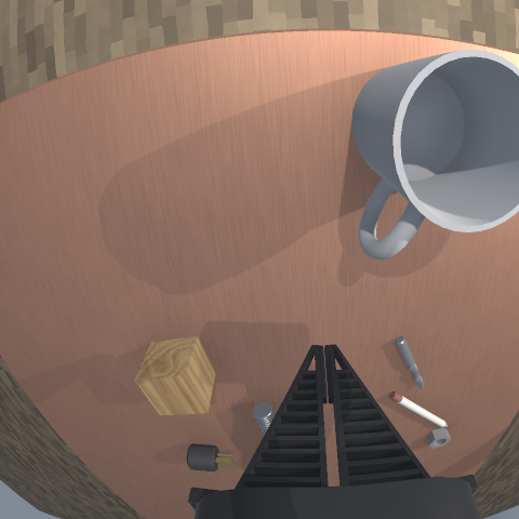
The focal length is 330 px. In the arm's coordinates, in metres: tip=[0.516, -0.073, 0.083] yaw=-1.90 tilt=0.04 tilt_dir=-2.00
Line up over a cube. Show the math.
Cube: at (176, 376)
Going straight down, the gripper lands at: (311, 264)
Offset right in the image ≈ -0.099 m
Offset up in the image ≈ -0.065 m
Image right, in the arm's axes = (cos(yaw), sin(yaw)) = (cos(-1.90), sin(-1.90)) = (-0.323, -0.946)
Image up, in the arm's axes = (-sin(yaw), cos(yaw)) = (0.946, -0.323)
Move = offset right · image right + offset up · image up = -0.099 · (-0.323, -0.946) + (-0.065) · (0.946, -0.323) = (-0.030, 0.115) m
Goal = tip + move = (0.516, -0.073) + (-0.030, 0.115) = (0.486, 0.042) m
Distance to move = √((-0.030)² + 0.115²) = 0.119 m
Already lined up (within 0.02 m)? 0.119 ≥ 0.02, so no
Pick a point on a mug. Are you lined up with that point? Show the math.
Mug: at (449, 144)
Going straight down, the gripper lands at: (311, 264)
Offset right in the image ≈ 0.089 m
Offset up in the image ≈ 0.086 m
Image right, in the arm's axes = (cos(yaw), sin(yaw)) = (cos(-1.90), sin(-1.90)) = (-0.323, -0.946)
Image up, in the arm's axes = (-sin(yaw), cos(yaw)) = (0.946, -0.323)
Move = offset right · image right + offset up · image up = 0.089 · (-0.323, -0.946) + 0.086 · (0.946, -0.323) = (0.053, -0.112) m
Goal = tip + move = (0.516, -0.073) + (0.053, -0.112) = (0.569, -0.185) m
Distance to move = √(0.053² + (-0.112)²) = 0.124 m
Lined up (within 0.02 m)? 0.124 ≥ 0.02, so no
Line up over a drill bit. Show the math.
Drill bit: at (409, 360)
Going straight down, the gripper lands at: (311, 264)
Offset right in the image ≈ 0.086 m
Offset up in the image ≈ -0.094 m
Image right, in the arm's axes = (cos(yaw), sin(yaw)) = (cos(-1.90), sin(-1.90)) = (-0.323, -0.946)
Image up, in the arm's axes = (-sin(yaw), cos(yaw)) = (0.946, -0.323)
Move = offset right · image right + offset up · image up = 0.086 · (-0.323, -0.946) + (-0.094) · (0.946, -0.323) = (-0.117, -0.051) m
Goal = tip + move = (0.516, -0.073) + (-0.117, -0.051) = (0.399, -0.124) m
Distance to move = √((-0.117)² + (-0.051)²) = 0.128 m
Already lined up (within 0.02 m)? 0.128 ≥ 0.02, so no
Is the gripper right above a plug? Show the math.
Plug: at (207, 457)
Going straight down, the gripper lands at: (311, 264)
Offset right in the image ≈ -0.115 m
Offset up in the image ≈ -0.229 m
Image right, in the arm's axes = (cos(yaw), sin(yaw)) = (cos(-1.90), sin(-1.90)) = (-0.323, -0.946)
Image up, in the arm's axes = (-sin(yaw), cos(yaw)) = (0.946, -0.323)
Move = offset right · image right + offset up · image up = -0.115 · (-0.323, -0.946) + (-0.229) · (0.946, -0.323) = (-0.179, 0.183) m
Goal = tip + move = (0.516, -0.073) + (-0.179, 0.183) = (0.337, 0.110) m
Distance to move = √((-0.179)² + 0.183²) = 0.256 m
Lined up (within 0.02 m)? 0.256 ≥ 0.02, so no
